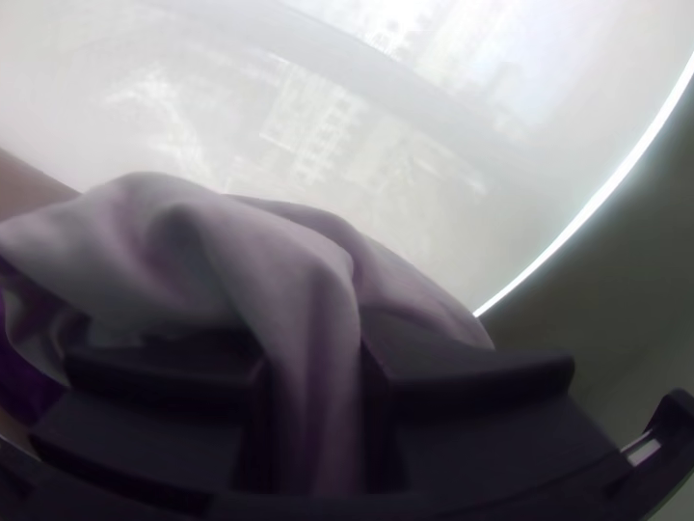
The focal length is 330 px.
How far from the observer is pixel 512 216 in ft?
1.504

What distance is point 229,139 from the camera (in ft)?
1.357

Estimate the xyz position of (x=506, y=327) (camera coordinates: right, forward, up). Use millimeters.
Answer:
(308, 580, -136)

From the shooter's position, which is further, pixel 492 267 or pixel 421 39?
pixel 492 267

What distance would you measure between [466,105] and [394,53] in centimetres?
11.0

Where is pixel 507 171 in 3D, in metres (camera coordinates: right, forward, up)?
(0.226, 0.412, 0.117)

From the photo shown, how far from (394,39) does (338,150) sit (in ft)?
0.542

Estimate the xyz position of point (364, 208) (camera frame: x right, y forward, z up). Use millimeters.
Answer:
(26, 475, 74)

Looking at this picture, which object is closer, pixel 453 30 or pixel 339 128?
pixel 453 30

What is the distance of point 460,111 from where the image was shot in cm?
36.8

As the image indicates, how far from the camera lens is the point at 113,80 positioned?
1.106 ft

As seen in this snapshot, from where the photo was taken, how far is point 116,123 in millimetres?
379

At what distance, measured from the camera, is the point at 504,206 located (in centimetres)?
44.9

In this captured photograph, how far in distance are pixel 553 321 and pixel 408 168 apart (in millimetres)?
388

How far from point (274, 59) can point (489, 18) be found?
0.269m

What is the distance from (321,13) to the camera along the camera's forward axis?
0.304 meters

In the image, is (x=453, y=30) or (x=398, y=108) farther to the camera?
(x=398, y=108)

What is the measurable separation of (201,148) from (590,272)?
650mm

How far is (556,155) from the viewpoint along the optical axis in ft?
1.264

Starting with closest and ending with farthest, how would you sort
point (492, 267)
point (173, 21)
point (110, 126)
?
point (173, 21) < point (110, 126) < point (492, 267)

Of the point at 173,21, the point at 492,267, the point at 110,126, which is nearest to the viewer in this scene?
the point at 173,21

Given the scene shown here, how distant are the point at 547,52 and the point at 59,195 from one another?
1.829ft

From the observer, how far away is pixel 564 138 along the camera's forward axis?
366mm
